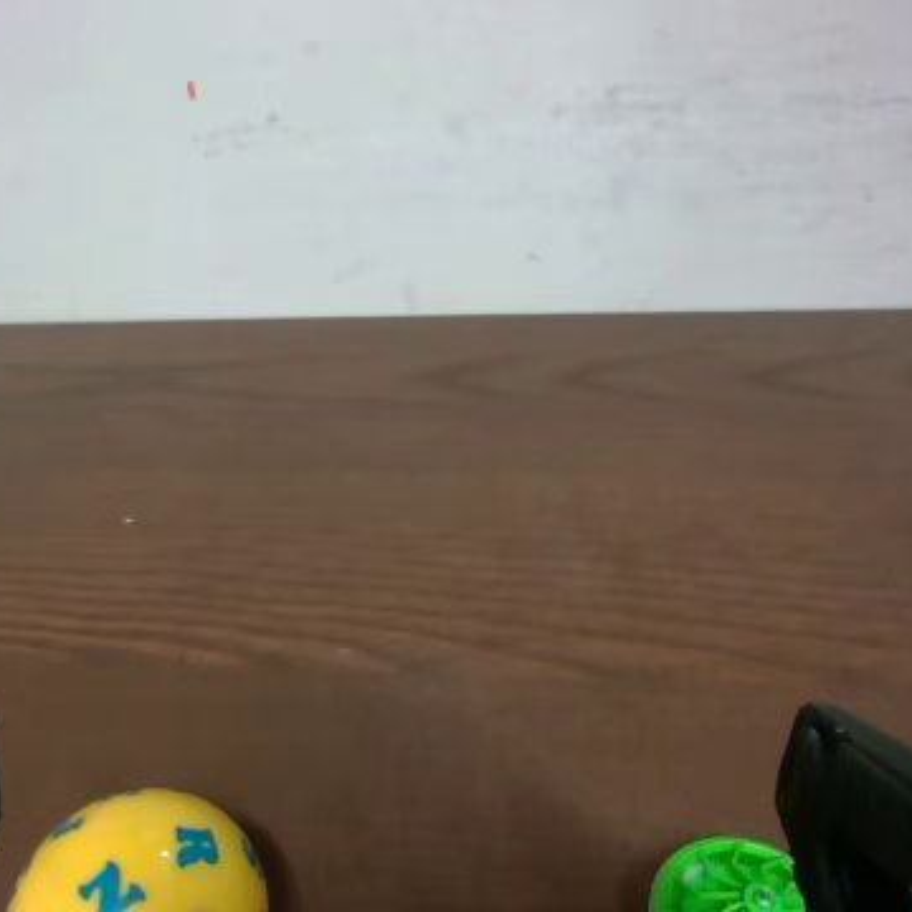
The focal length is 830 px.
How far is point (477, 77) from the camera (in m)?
0.509
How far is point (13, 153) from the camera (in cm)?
57.0
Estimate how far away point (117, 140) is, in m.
0.557
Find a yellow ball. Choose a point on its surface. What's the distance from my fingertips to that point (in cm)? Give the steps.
Where the fingertips would meet: pixel (366, 749), depth ≈ 9.5 cm
Yellow ball: pixel (148, 852), depth ≈ 19.8 cm
Ahead = object depth − fingertip depth = 19.8 − 9.5 = 10.3 cm
Right of the fingertips ≈ -5.4 cm
Down from the fingertips ≈ 6.2 cm
Distance = √(ahead² + right² + down²) = √(10.3² + (-5.4)² + 6.2²) = 13.2 cm
